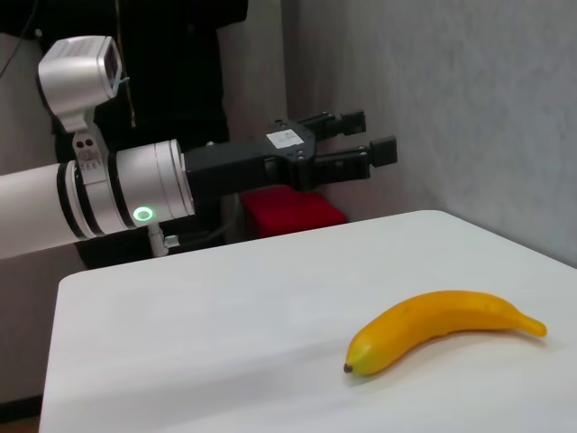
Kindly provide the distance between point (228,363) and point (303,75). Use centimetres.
Straight line: 98.7 centimeters.

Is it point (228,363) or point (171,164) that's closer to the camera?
Point (171,164) is the nearer one.

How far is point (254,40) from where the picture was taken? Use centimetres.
143.0 centimeters.

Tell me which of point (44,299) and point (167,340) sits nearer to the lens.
Looks like point (167,340).

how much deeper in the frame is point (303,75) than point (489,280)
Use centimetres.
71.3 centimeters more distance.

